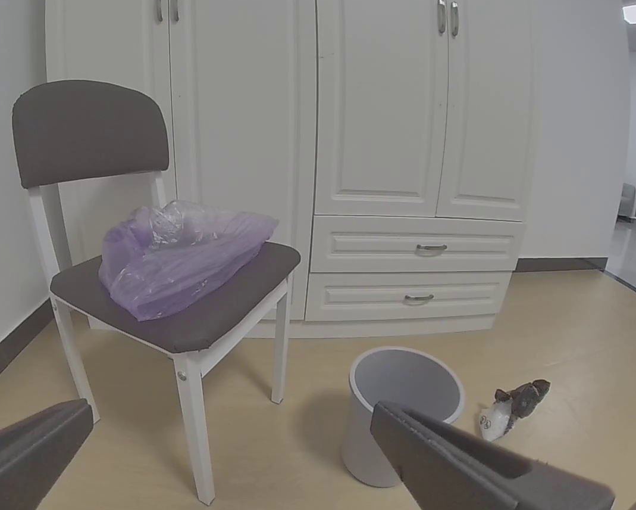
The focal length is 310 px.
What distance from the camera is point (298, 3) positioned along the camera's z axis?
2.273 ft

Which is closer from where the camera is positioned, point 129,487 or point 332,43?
point 129,487

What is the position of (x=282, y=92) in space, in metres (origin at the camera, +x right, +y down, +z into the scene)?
(-0.078, -0.436, 0.771)

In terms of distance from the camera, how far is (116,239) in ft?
1.251

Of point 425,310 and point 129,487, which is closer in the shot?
point 129,487

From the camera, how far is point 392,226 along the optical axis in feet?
3.193

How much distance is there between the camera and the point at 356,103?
32.44 inches

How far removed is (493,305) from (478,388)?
15.27 inches

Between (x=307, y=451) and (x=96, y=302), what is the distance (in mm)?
573

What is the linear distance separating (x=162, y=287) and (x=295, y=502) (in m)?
0.531

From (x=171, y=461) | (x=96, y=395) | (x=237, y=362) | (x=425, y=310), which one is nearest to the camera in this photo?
(x=171, y=461)

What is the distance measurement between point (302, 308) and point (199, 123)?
0.657 meters

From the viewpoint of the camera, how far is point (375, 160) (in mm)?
893

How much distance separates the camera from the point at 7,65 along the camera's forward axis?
0.556 meters

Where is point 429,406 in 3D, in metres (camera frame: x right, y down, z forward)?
(0.261, 0.328, 0.653)

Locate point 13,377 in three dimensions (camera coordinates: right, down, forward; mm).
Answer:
(-910, 399, 606)

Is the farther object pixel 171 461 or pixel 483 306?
pixel 483 306

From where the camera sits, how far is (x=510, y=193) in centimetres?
102.3

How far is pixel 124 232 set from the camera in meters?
0.442

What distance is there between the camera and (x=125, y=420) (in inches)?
24.42

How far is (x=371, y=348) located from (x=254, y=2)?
3.657 feet

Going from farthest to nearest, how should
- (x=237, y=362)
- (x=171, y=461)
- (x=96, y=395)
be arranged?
(x=237, y=362) > (x=96, y=395) > (x=171, y=461)

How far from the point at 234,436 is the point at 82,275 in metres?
0.514
